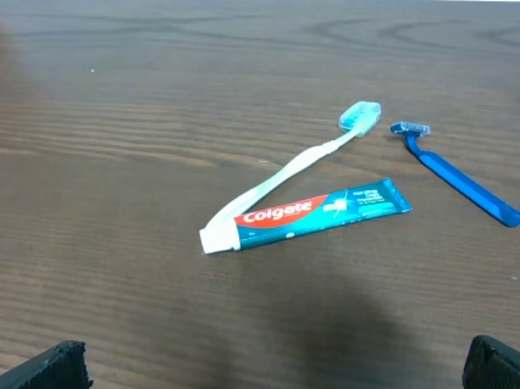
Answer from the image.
**Question:** To push the toothpaste at 360,203 aside, should the gripper travel along the left or right part of the frame?
**Answer:** Right

**Question:** Is the statement 'the blue disposable razor at 409,129 is to the right of the gripper, as the camera sees it' false or true?
**Answer:** True

